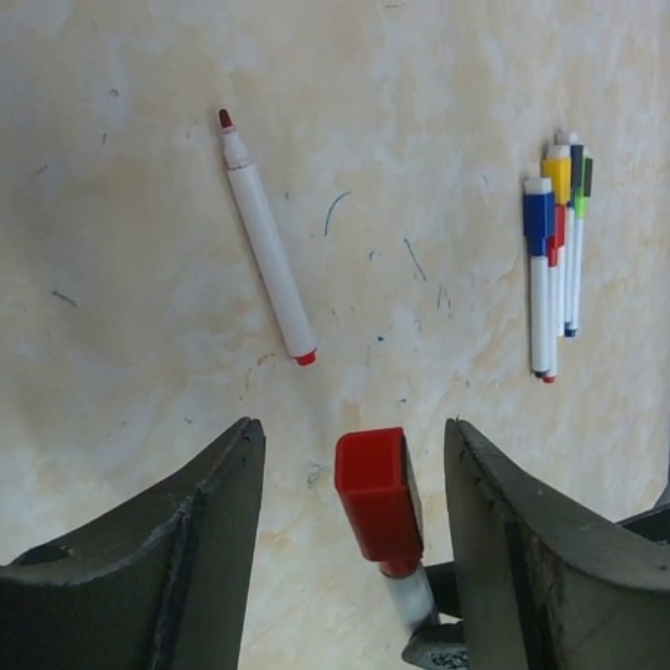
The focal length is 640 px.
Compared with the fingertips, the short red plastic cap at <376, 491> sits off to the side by 4 mm right.
